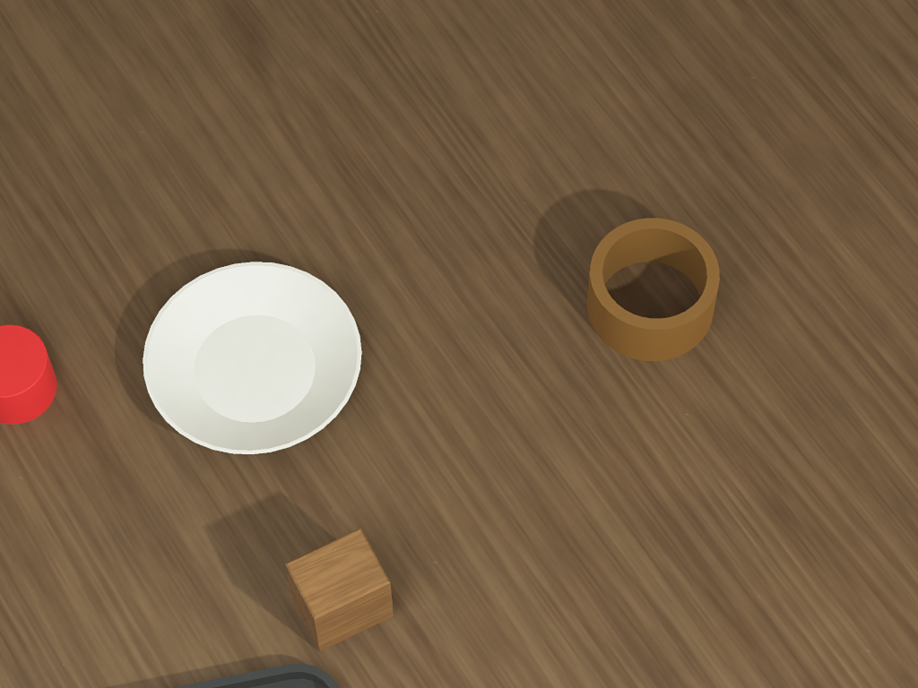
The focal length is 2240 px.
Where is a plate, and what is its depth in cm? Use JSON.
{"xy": [252, 357], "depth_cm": 164.2}
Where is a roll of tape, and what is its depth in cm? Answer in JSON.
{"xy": [661, 249], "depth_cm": 166.5}
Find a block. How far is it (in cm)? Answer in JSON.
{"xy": [340, 589], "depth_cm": 149.0}
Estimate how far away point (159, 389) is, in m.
1.61
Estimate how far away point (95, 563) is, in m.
1.57
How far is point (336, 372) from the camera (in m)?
1.62
